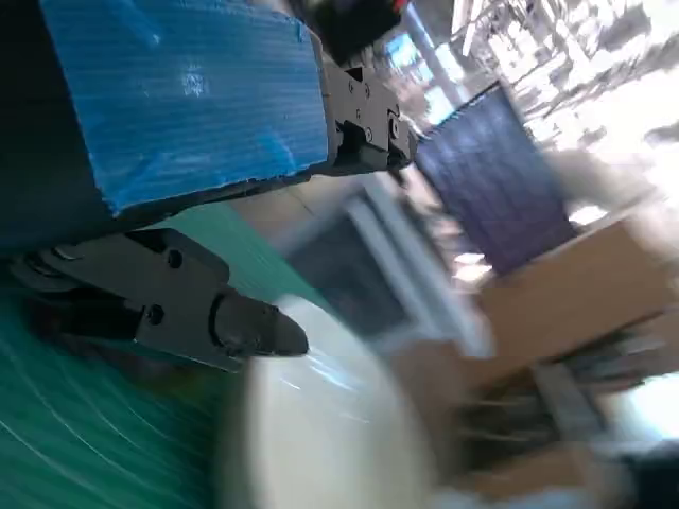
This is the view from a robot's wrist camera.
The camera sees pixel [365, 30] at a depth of 2.401 m.
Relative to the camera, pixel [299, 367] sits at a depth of 0.411 m.
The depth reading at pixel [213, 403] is 0.295 m.
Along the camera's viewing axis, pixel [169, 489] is 0.229 m out.
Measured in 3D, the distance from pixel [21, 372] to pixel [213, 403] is 0.126 m.
